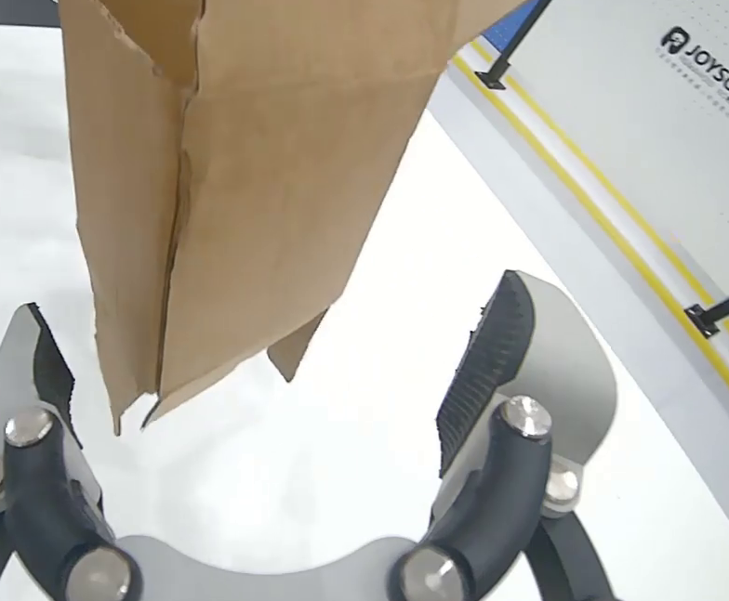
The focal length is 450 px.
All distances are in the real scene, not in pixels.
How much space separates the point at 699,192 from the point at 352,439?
2.011 m

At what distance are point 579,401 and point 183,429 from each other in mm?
271

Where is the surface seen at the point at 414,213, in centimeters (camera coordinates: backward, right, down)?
(-52.3, 4.9, -9.5)

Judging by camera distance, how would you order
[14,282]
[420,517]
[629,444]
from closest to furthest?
[14,282] < [420,517] < [629,444]

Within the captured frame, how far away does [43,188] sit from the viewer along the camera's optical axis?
32.1 cm

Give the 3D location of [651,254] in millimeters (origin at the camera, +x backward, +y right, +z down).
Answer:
(-1985, 1130, -182)

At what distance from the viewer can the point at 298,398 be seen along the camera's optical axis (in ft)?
1.134

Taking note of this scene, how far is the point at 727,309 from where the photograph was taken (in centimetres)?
187.7

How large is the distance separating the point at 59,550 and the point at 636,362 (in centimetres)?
184.1

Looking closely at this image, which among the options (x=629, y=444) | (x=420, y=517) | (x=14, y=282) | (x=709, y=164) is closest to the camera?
(x=14, y=282)

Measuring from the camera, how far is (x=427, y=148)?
1.990 ft

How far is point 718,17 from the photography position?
1.596m

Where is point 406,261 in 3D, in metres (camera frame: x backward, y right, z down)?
(-0.476, 0.036, -0.036)

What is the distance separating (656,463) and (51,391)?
21.43 inches

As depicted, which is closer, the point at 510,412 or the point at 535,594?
the point at 510,412

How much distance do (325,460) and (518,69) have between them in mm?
2358

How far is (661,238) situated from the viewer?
198.1 centimetres

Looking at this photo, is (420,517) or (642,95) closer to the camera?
(420,517)

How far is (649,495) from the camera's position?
465 mm

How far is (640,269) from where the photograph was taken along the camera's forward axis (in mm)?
1964

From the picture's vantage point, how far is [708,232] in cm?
186.7

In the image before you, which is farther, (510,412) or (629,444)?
(629,444)

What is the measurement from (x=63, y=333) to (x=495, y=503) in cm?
30.9
